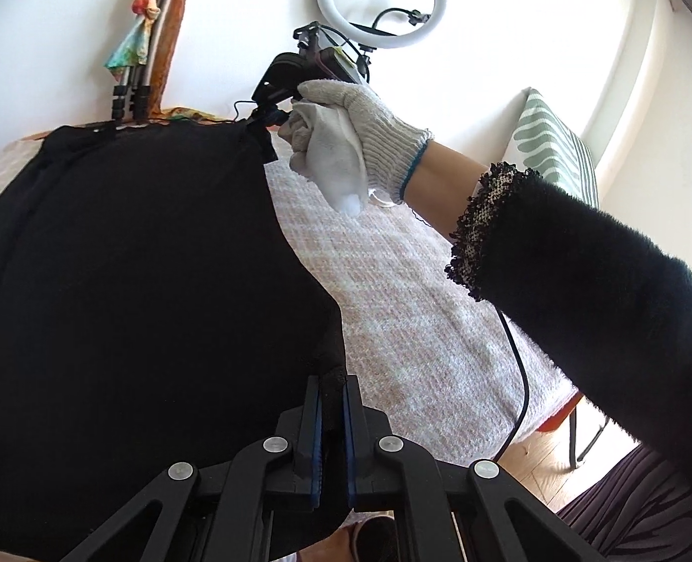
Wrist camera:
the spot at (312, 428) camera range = 0.081 meters
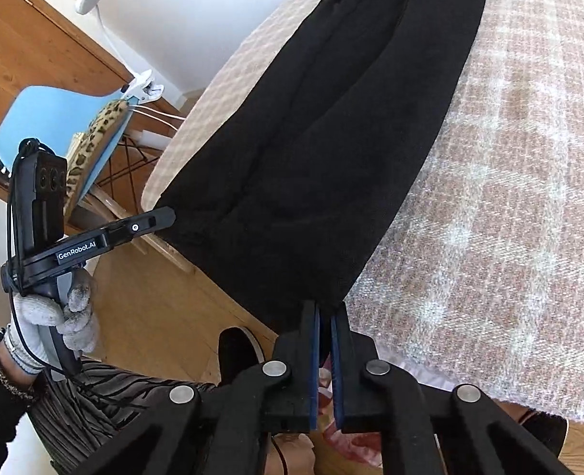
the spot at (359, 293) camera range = 0.141 meters
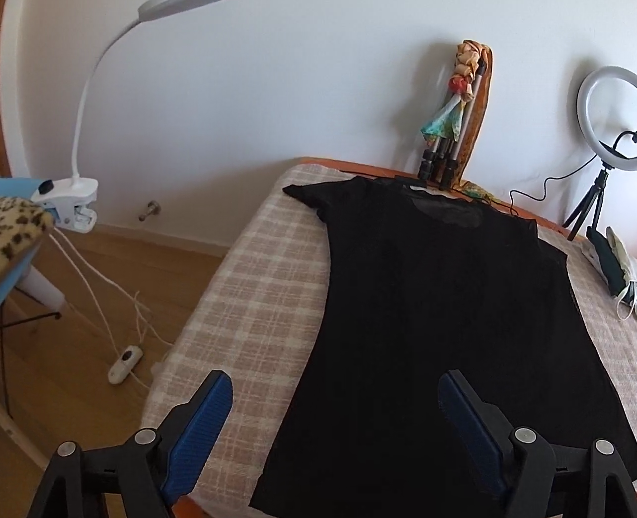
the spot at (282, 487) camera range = 0.156 meters
